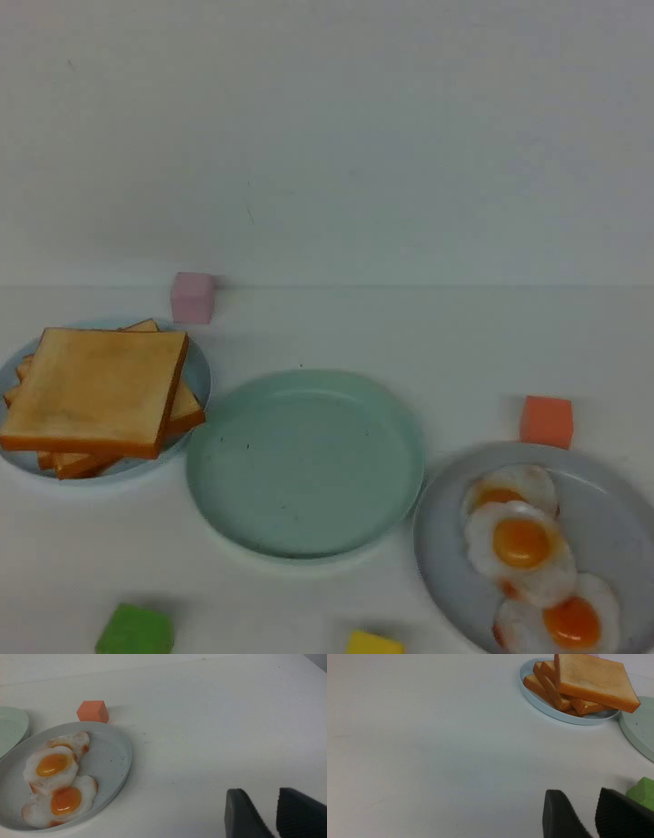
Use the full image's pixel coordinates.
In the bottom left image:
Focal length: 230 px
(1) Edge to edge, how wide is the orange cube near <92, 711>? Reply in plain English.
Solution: The real-world width of the orange cube near <92, 711> is close to 3.4 centimetres.
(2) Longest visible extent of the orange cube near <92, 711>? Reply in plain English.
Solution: At its longest, the orange cube near <92, 711> measures roughly 4.9 centimetres.
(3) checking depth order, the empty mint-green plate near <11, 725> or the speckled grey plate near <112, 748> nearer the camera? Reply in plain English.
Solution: Looking at the empty mint-green plate near <11, 725> and the speckled grey plate near <112, 748>, the camera sits closer to the speckled grey plate.
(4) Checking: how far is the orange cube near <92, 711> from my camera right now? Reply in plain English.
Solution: The camera sees the orange cube near <92, 711> at a depth of 36.6 centimetres.
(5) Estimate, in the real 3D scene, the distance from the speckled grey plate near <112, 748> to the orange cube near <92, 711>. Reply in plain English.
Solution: The distance of the speckled grey plate near <112, 748> from the orange cube near <92, 711> is about 7.1 centimetres.
